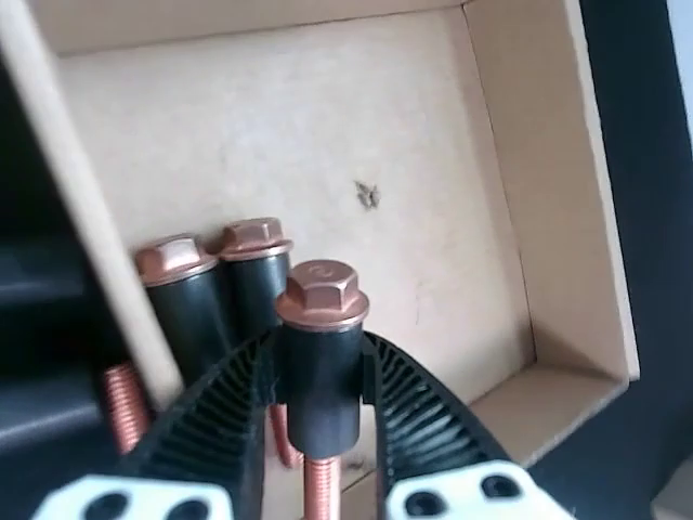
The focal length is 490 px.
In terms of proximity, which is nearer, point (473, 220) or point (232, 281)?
point (232, 281)

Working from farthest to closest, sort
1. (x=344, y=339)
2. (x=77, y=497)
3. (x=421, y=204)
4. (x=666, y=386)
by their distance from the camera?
(x=666, y=386), (x=421, y=204), (x=344, y=339), (x=77, y=497)

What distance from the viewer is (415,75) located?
20.6cm

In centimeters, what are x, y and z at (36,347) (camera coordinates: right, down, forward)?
(-8.5, 2.6, 13.8)

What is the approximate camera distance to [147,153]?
15.1 cm

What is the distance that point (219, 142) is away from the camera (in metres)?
0.163

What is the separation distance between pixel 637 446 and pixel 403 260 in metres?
0.235

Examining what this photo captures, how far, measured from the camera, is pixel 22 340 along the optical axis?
136mm

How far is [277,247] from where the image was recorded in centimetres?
15.3

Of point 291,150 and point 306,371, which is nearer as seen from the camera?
point 306,371

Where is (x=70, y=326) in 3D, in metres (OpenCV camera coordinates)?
(-0.078, 0.021, 0.142)

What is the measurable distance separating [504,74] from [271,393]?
17.3cm

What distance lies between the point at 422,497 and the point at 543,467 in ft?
0.742

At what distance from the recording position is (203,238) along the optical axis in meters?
0.161

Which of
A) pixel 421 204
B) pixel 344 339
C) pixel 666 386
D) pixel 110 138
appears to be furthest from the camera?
pixel 666 386

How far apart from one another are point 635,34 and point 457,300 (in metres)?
0.188

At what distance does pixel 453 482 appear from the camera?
2.98 inches

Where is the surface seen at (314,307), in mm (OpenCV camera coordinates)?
(-6, 12, 111)

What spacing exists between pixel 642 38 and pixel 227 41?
238mm

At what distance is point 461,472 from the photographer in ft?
0.254

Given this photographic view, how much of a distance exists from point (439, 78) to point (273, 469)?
0.170m

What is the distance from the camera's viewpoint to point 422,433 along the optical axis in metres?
0.089
